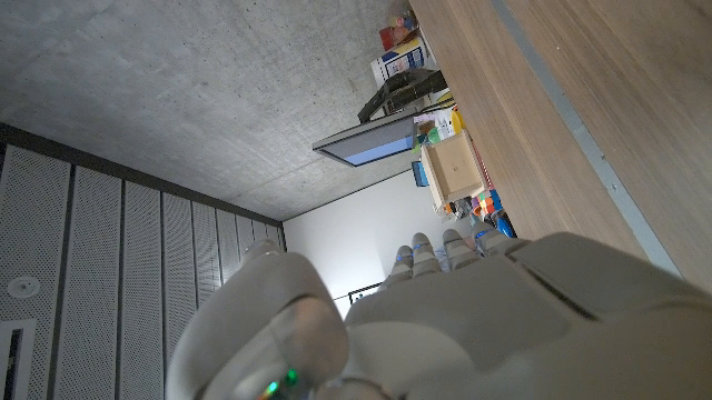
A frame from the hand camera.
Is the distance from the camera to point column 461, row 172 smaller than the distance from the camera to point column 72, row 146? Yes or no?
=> Yes.
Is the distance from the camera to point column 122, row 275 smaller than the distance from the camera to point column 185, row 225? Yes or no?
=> Yes.
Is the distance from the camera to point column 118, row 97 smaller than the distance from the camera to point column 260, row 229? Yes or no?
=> Yes.
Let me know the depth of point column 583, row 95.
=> That's 20.9 cm.
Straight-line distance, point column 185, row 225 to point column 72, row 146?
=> It's about 61.0 cm.
